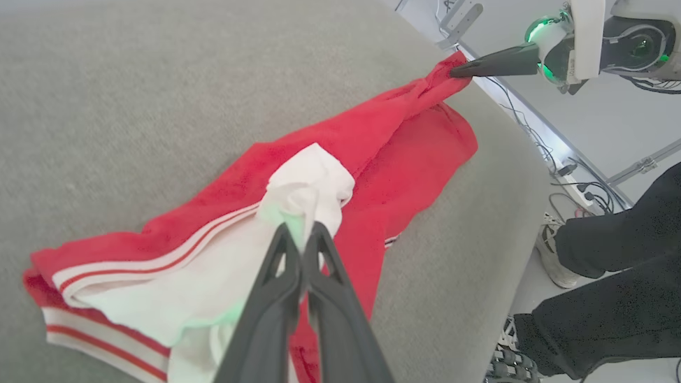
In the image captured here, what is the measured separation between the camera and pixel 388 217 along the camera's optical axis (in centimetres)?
28.1

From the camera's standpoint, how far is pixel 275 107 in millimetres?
307

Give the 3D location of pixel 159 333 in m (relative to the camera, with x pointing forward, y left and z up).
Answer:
(0.156, 0.088, -0.069)

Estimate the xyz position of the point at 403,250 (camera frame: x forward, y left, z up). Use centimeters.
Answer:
(29.9, -5.3, -5.1)

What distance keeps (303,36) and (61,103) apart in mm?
272

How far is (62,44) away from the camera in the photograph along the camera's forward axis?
243 mm

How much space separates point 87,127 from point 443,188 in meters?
0.327

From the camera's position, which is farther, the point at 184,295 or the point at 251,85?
the point at 251,85

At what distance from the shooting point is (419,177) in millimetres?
342

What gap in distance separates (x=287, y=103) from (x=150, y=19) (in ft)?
0.495

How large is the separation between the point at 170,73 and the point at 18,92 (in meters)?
0.105

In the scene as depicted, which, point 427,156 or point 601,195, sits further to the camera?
point 601,195

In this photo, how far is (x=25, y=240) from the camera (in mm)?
161

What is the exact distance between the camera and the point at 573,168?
1.380m

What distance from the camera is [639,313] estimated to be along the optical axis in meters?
0.587

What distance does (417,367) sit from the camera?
0.251m

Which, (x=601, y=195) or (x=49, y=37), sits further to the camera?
(x=601, y=195)

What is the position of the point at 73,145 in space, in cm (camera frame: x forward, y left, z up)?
(20.1, 17.0, 3.0)

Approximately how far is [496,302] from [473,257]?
4.6 centimetres

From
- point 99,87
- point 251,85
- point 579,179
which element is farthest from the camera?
point 579,179

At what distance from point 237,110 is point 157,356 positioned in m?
0.195

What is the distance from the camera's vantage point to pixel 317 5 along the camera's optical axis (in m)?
0.482

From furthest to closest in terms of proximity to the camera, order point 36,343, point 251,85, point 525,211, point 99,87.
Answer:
point 525,211 > point 251,85 > point 99,87 > point 36,343
